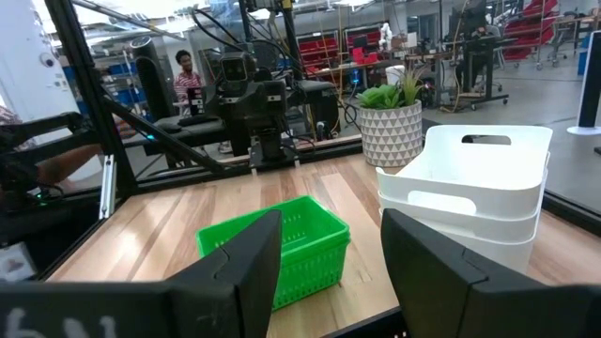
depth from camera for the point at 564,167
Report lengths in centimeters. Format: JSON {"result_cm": 204.7}
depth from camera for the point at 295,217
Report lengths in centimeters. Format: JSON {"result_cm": 43.1}
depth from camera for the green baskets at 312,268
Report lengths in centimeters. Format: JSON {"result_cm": 33.3}
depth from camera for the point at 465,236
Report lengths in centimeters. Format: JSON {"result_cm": 27.6}
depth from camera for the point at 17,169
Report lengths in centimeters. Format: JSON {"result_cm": 70.0}
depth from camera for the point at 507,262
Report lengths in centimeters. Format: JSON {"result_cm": 26.7}
